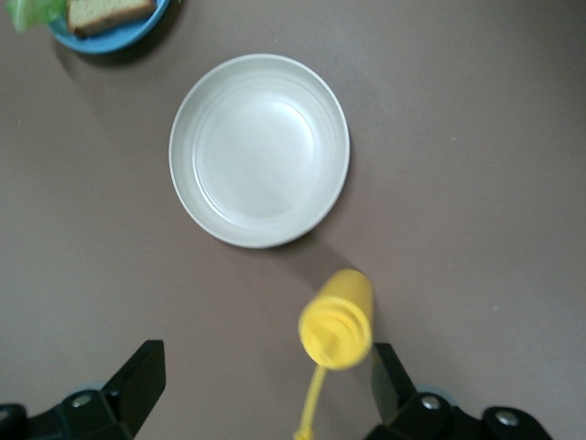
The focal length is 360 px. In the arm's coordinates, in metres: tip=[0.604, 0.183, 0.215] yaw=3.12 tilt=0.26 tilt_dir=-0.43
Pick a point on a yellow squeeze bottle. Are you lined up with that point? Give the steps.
Yellow squeeze bottle: pixel (334, 321)
Going straight down, the gripper lands at: (309, 304)
Error right in the picture: about 0.019 m
Error up in the picture: about -0.009 m
Picture right, in the arm's axes = (cos(yaw), sin(yaw)) = (cos(3.12), sin(3.12)) = (-1.000, 0.022)
Picture up, in the arm's axes = (-sin(yaw), cos(yaw)) = (-0.022, -1.000)
Move = error right * picture right + error up * picture up = 0.019 * (-1.000, 0.022) + (-0.009) * (-0.022, -1.000) = (-0.019, 0.009) m
Target = tip + move = (0.604, 0.183) + (-0.019, 0.009) = (0.585, 0.192) m
Distance to move = sqrt((-0.019)^2 + 0.009^2) = 0.021 m
Lined up (within 0.02 m)? 0.021 >= 0.02, so no
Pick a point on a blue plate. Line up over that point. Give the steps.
Blue plate: pixel (113, 40)
Going straight down, the gripper lands at: (309, 304)
Error right in the picture: about -0.257 m
Error up in the picture: about 0.275 m
Picture right, in the arm's axes = (cos(yaw), sin(yaw)) = (cos(3.12), sin(3.12)) = (-1.000, 0.022)
Picture up, in the arm's axes = (-sin(yaw), cos(yaw)) = (-0.022, -1.000)
Move = error right * picture right + error up * picture up = -0.257 * (-1.000, 0.022) + 0.275 * (-0.022, -1.000) = (0.251, -0.281) m
Target = tip + move = (0.604, 0.183) + (0.251, -0.281) = (0.855, -0.098) m
Distance to move = sqrt(0.251^2 + (-0.281)^2) = 0.377 m
Lined up to begin with (within 0.02 m)? 0.377 >= 0.02, so no
